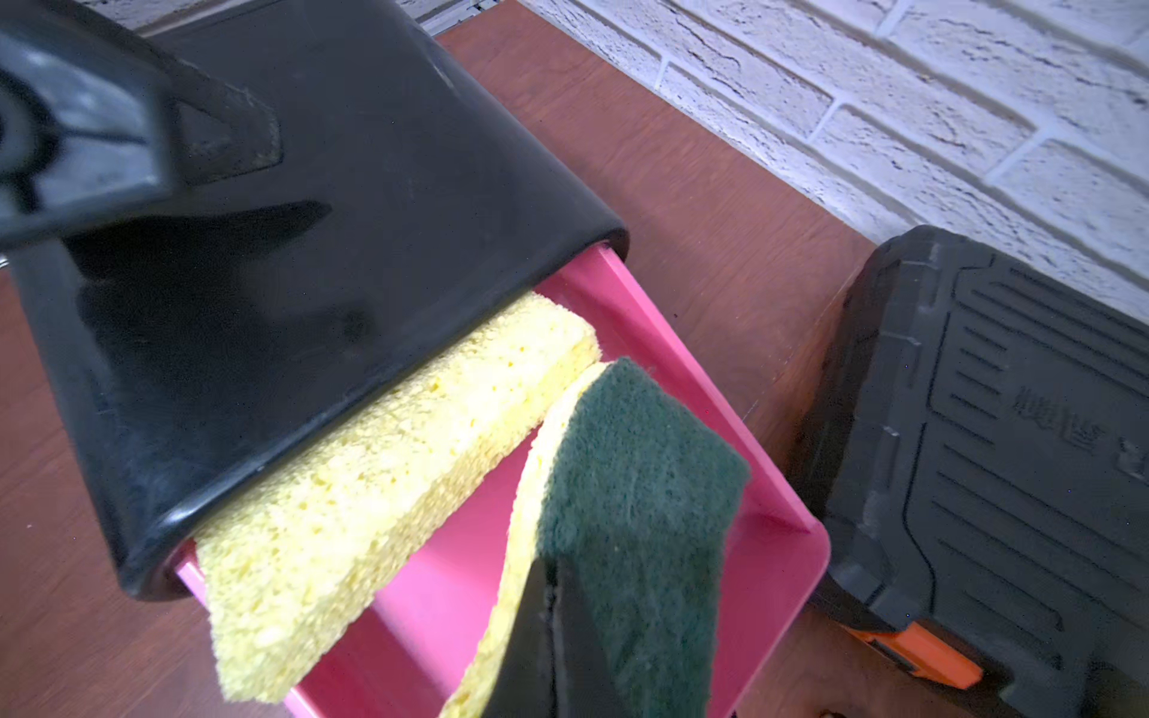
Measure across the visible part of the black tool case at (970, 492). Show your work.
Physical size ≈ 26.0 cm
Edges: (970, 240), (970, 657)
Size in the image = 657 − 240 = 417 px
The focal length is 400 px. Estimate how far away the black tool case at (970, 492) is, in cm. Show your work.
Distance = focal length × physical size / size in the image = 400 × 26.0 / 417 = 24.9 cm
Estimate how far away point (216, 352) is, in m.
0.120
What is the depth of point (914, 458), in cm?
22.8
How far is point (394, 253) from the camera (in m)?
0.139
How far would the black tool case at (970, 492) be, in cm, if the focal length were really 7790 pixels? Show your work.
Distance = focal length × physical size / size in the image = 7790 × 26.0 / 417 = 485.7 cm
